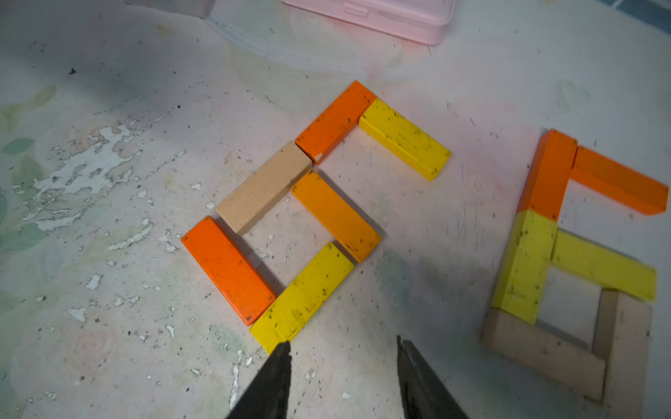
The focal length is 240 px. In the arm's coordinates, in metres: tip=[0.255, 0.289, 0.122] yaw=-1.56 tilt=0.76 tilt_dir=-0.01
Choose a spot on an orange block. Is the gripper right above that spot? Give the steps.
Orange block: at (236, 278)
Spot straight below the gripper: (337, 321)
Gap right in the image ≈ -0.084 m
Gap up in the image ≈ 0.031 m
Image right, in the arm's axes = (cos(yaw), sin(yaw)) = (cos(-1.56), sin(-1.56)) = (0.011, -1.000)
Image up, in the arm's axes = (-sin(yaw), cos(yaw)) = (1.000, 0.011)
Move = gap right × image right + gap up × image up = -0.084 × (0.011, -1.000) + 0.031 × (1.000, 0.011) = (0.030, 0.084) m
New position = tip + move = (0.255, 0.289) + (0.030, 0.084) = (0.285, 0.373) m
Length of the move = √(0.030² + 0.084²) = 0.089 m
Lined up (within 0.02 m)? 0.089 ≥ 0.02, so no
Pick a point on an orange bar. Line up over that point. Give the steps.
Orange bar: at (543, 192)
Spot straight below the gripper: (337, 321)
Gap right in the image ≈ 0.191 m
Gap up in the image ≈ 0.105 m
Image right, in the arm's axes = (cos(yaw), sin(yaw)) = (cos(-1.56), sin(-1.56)) = (0.011, -1.000)
Image up, in the arm's axes = (-sin(yaw), cos(yaw)) = (1.000, 0.011)
Move = gap right × image right + gap up × image up = 0.191 × (0.011, -1.000) + 0.105 × (1.000, 0.011) = (0.107, -0.190) m
New position = tip + move = (0.255, 0.289) + (0.107, -0.190) = (0.362, 0.099) m
Length of the move = √(0.107² + (-0.190)²) = 0.218 m
Lined up before the move (within 0.02 m)? 0.218 ≥ 0.02, so no
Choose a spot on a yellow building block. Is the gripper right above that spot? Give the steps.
Yellow building block: at (383, 123)
Spot straight below the gripper: (337, 321)
Gap right in the image ≈ 0.043 m
Gap up in the image ≈ 0.170 m
Image right, in the arm's axes = (cos(yaw), sin(yaw)) = (cos(-1.56), sin(-1.56)) = (0.011, -1.000)
Image up, in the arm's axes = (-sin(yaw), cos(yaw)) = (1.000, 0.011)
Move = gap right × image right + gap up × image up = 0.043 × (0.011, -1.000) + 0.170 × (1.000, 0.011) = (0.170, -0.041) m
New position = tip + move = (0.255, 0.289) + (0.170, -0.041) = (0.425, 0.248) m
Length of the move = √(0.170² + (-0.041)²) = 0.175 m
Lined up (within 0.02 m)? 0.175 ≥ 0.02, so no
